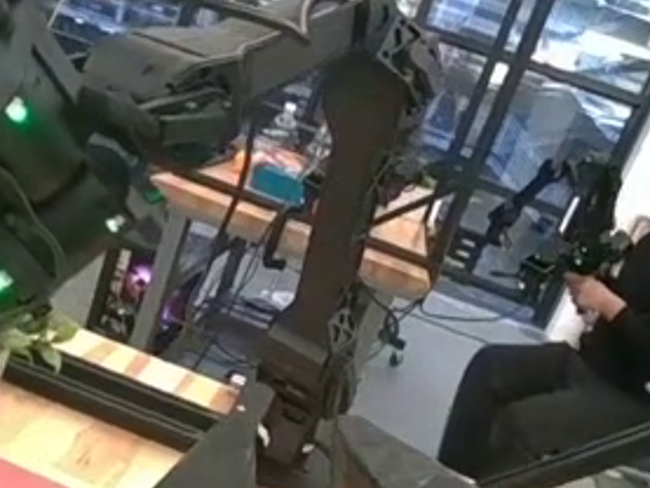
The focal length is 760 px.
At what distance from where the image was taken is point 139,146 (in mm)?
353

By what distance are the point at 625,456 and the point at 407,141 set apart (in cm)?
33.4

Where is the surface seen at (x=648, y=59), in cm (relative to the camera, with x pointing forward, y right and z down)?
(441.6, 171.1, -97.2)

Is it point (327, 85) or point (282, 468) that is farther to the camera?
point (282, 468)

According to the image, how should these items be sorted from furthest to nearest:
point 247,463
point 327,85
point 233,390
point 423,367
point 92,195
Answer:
point 423,367, point 233,390, point 327,85, point 92,195, point 247,463

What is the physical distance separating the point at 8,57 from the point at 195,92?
0.344 ft

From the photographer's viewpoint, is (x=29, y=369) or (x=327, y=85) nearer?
(x=327, y=85)

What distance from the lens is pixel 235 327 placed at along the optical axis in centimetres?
293.6

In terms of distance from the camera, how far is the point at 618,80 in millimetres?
4434

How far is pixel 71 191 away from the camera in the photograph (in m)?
0.333

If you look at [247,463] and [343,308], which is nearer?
[247,463]

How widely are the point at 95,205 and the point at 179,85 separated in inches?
2.86

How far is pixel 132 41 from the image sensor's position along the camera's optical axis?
0.386m

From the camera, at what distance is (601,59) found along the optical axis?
443.2 cm

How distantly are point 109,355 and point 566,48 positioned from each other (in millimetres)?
4086

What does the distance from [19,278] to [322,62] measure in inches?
9.77

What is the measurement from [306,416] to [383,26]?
1.152ft

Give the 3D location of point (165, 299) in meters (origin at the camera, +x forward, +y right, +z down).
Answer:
(2.210, -0.476, 0.164)

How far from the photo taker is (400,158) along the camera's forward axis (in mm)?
619

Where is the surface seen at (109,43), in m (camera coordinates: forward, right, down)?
(0.384, -0.110, -0.101)

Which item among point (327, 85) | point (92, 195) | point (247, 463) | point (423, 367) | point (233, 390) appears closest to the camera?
point (247, 463)

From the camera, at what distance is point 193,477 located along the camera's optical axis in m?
0.079

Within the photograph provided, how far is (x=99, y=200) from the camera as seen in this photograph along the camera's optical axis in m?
0.342
